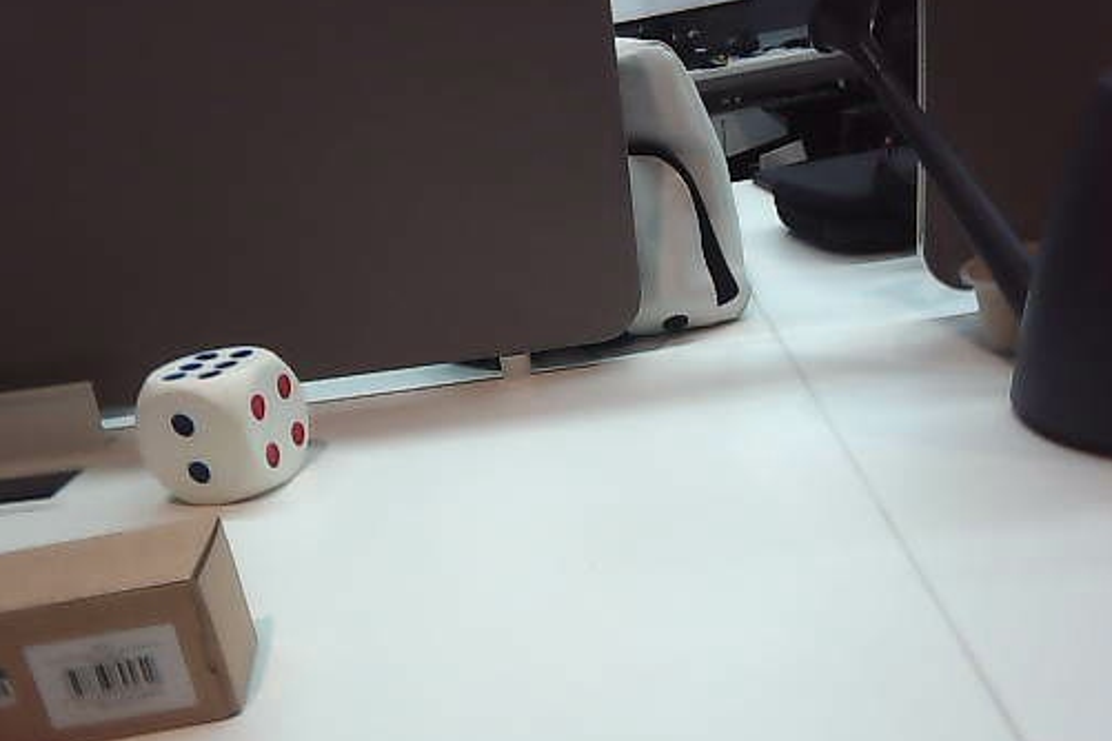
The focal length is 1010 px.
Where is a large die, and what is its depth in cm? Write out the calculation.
Pixel: (220, 413)
Edge pixels: (138, 443), (305, 406)
Size in pixels = √((305 − 138)² + (443 − 406)²) = 171 px
Physical size ≈ 10.7 cm
Distance = focal length × physical size / size in pixels = 1010 × 10.7 / 171 = 63.2 cm
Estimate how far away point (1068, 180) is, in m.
0.52
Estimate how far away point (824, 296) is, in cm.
86.3
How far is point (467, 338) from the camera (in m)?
0.78
